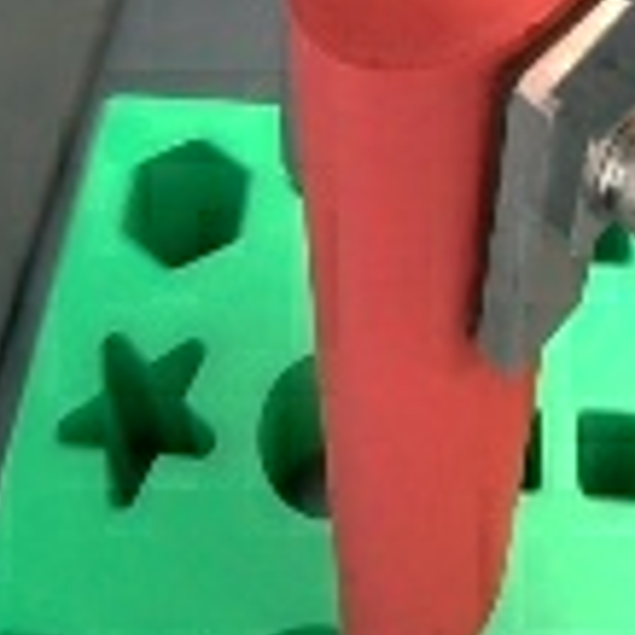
- point 200,206 range from camera: 16 in
- point 49,346 distance from lens: 13 in
- point 125,521 depth estimate: 12 in
- estimated depth of point 533,329: 5 in
- point 597,369 farther than point 387,195 by: 7 in
